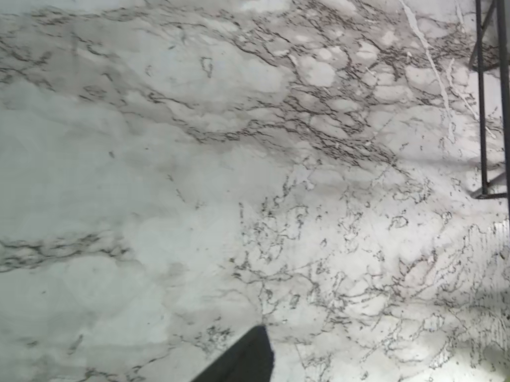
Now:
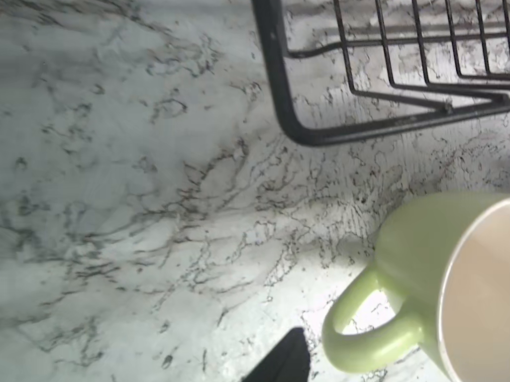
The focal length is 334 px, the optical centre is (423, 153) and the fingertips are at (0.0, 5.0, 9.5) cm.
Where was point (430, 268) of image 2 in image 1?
out of view
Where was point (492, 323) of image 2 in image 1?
out of view
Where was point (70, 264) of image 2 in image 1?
[329, 312]
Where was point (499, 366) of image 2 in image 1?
out of view
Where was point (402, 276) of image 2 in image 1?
out of view
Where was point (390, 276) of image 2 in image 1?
out of view
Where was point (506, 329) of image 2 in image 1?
out of view
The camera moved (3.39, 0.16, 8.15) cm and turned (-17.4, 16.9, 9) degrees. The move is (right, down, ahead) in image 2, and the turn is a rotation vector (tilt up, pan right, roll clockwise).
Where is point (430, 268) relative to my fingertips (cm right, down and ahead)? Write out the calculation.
Same point in image 1: out of view, so can't triangulate
Depth: about 13.5 cm
Right of the camera: about 0.2 cm
Down from the camera: about 4.4 cm
Offset = (right, down, depth) - fingertips = (0.2, 4.4, 13.5) - (0.0, 5.0, 9.5) = (0.2, -0.6, 4.0) cm
Between the fingers? no
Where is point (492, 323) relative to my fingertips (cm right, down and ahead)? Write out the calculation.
Same point in image 1: out of view, so can't triangulate
Depth: about 17.9 cm
Right of the camera: about 3.6 cm
Down from the camera: about 8.5 cm
Offset = (right, down, depth) - fingertips = (3.6, 8.5, 17.9) - (0.0, 5.0, 9.5) = (3.6, 3.5, 8.4) cm
Between the fingers? no
